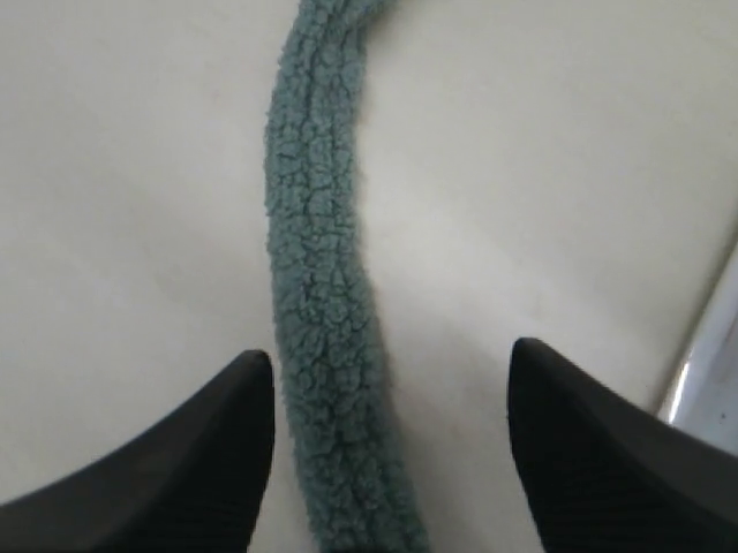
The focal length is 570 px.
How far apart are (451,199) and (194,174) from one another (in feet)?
0.298

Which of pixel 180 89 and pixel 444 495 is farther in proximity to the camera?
pixel 180 89

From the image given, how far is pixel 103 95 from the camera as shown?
21.1cm

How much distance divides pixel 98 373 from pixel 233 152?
3.52 inches

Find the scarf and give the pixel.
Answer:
(322, 323)

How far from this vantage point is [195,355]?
194 millimetres

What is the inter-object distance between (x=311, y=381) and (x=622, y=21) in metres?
0.152

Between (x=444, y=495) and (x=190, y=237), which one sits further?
(x=190, y=237)

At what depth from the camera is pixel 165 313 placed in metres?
0.197

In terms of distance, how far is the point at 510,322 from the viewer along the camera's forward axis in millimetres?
180

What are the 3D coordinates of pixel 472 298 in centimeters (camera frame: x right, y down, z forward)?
(3.4, 1.5, 18.3)

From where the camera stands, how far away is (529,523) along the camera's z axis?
172 millimetres

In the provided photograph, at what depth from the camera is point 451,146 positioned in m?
0.190

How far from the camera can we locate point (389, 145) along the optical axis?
0.635ft

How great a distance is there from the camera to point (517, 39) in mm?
192

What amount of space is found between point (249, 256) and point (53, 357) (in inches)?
3.06

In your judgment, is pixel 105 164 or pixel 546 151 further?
pixel 105 164

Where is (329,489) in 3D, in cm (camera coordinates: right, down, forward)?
(-1.1, 6.8, 16.4)
